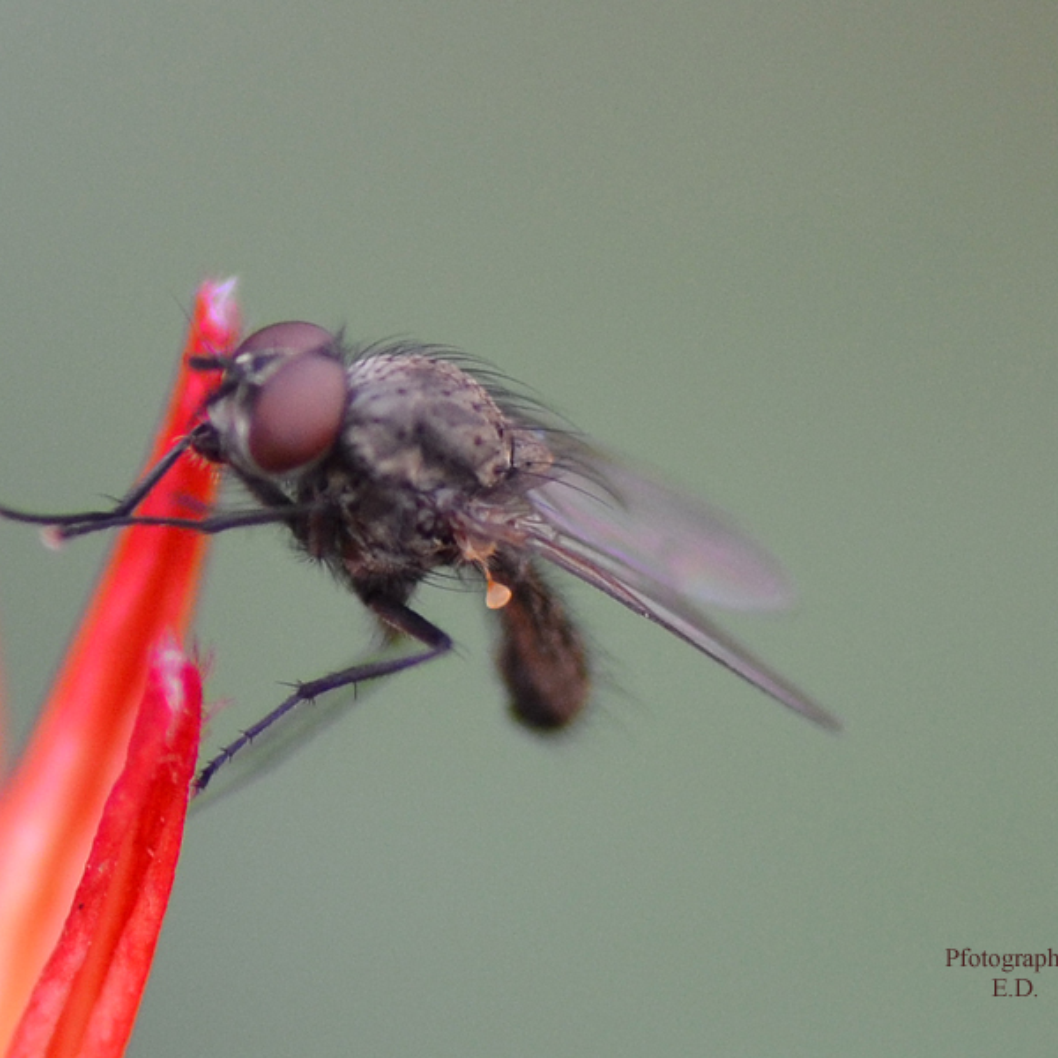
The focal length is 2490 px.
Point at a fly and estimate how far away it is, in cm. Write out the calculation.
Location: (452, 512)
Endpoints: (0, 512), (833, 716)
Span in pixels = √((833 - 0)² + (716 - 512)²) = 858 px
Physical span ≈ 1.0 cm
Distance from the camera = focal length × physical span / span in pixels = 2490 × 1.0 / 858 = 2.9 cm
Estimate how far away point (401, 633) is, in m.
0.030
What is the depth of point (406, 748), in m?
0.033
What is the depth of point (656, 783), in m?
0.033
